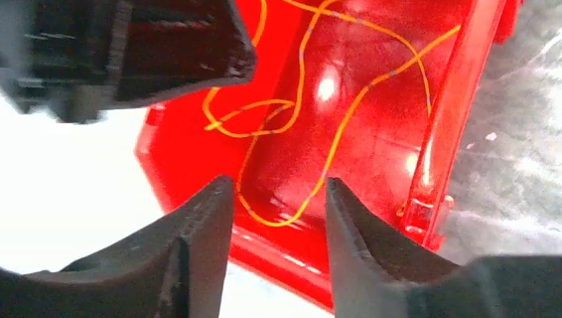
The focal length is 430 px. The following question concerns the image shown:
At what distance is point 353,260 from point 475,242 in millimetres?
139

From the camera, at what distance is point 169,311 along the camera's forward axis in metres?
0.076

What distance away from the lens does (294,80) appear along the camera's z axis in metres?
0.238

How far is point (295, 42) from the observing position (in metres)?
0.238

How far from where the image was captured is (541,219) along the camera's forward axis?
7.29 inches

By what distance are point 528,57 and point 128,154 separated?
0.238 m

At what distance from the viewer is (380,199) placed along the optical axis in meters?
0.214

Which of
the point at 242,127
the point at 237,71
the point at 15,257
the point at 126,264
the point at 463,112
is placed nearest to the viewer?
the point at 126,264

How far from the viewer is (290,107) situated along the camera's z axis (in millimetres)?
238

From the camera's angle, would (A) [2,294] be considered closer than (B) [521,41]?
Yes

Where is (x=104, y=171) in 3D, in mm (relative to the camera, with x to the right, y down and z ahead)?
(-118, 8, 292)

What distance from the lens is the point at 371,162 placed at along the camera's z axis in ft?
0.713

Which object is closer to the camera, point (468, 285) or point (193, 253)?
point (468, 285)

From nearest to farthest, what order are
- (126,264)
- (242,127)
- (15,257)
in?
1. (126,264)
2. (242,127)
3. (15,257)

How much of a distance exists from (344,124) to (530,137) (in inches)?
3.44

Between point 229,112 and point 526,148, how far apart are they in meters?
0.141

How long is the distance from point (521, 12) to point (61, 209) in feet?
1.005

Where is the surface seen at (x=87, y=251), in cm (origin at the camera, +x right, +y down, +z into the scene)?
(-12.7, 6.1, 29.0)

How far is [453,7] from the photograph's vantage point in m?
0.207

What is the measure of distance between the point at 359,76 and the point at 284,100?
1.72 inches

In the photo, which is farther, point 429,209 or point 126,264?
point 429,209

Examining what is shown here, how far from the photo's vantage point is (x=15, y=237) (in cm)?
32.0

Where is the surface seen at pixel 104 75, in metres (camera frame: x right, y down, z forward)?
(-0.043, -0.020, 0.104)
